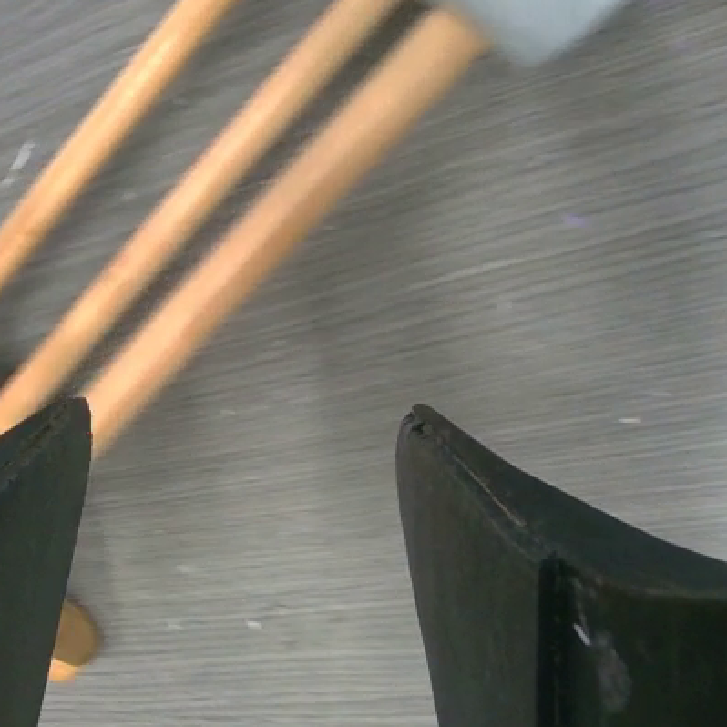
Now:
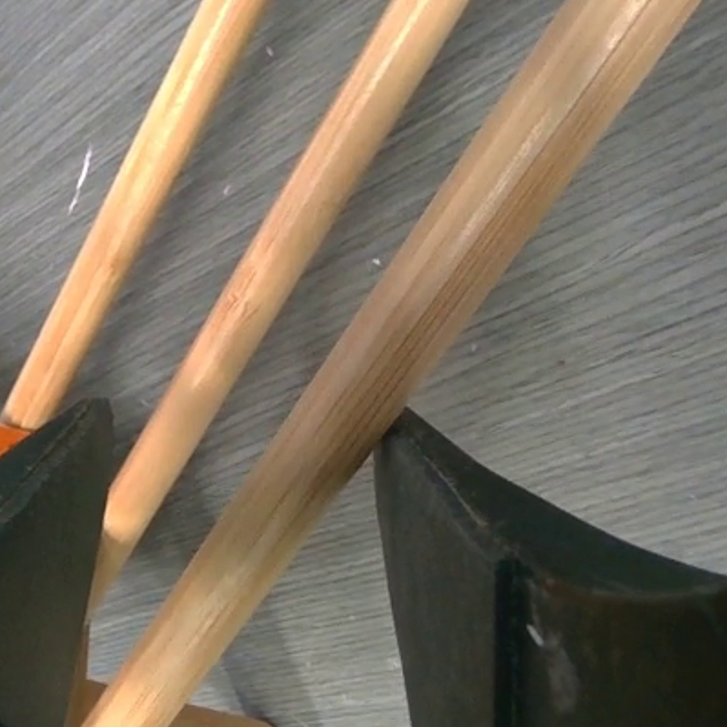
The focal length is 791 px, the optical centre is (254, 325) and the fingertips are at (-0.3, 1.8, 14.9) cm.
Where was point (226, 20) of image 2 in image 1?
[148, 77]
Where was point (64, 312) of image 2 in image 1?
out of view
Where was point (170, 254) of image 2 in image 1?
[76, 235]
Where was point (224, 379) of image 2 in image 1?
[93, 332]
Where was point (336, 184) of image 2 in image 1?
[199, 211]
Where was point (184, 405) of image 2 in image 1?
[61, 346]
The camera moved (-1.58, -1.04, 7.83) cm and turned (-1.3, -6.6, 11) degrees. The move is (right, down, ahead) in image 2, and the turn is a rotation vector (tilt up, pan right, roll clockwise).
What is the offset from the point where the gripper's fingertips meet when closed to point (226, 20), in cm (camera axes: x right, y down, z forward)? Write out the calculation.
Same point in image 1: (148, 77)
Lens distortion: small
Without the rotation = (148, 77) rotated by (1.3, 6.6, -11) degrees = (192, 76)
Parallax in y = 76 − 20 = 56 px
Pixels from centre = 76 − 325 = -249 px
Depth = (focal length × move down − pixels from centre × move ahead) / parallax = (791 × (-1.04) − (-249) × 7.83) / 56 = (-822.64 − (-1949.67)) / 56 = 1127.03 / 56 = 20.1 cm
Right of the camera = (x − centre x) × depth / focal length = (226 − 254) × 20.1 / 791 = -0.7 cm
Down from the camera = (y − centre y) × depth / focal length = (20 − 325) × 20.1 / 791 = -7.8 cm
Offset = (right, down, depth) − fingertips = (-0.7, -7.8, 20.1) − (-0.3, 1.8, 14.9) = (-0.4, -9.6, 5.2) cm
Would closing now pinch that exact spot? no
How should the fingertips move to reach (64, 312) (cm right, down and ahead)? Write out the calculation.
Same point in image 1: out of view, so can't triangulate
Estimated depth ≈ 22.6 cm
Right of the camera = (x − centre x) × depth / focal length = (64 − 254) × 22.6 / 791 = -5.4 cm
Down from the camera = (y − centre y) × depth / focal length = (312 − 325) × 22.6 / 791 = -0.4 cm
Offset = (right, down, depth) − fingertips = (-5.4, -0.4, 22.6) − (-0.3, 1.8, 14.9) = (-5.1, -2.2, 7.7) cm
Would closing now pinch that exact spot? no
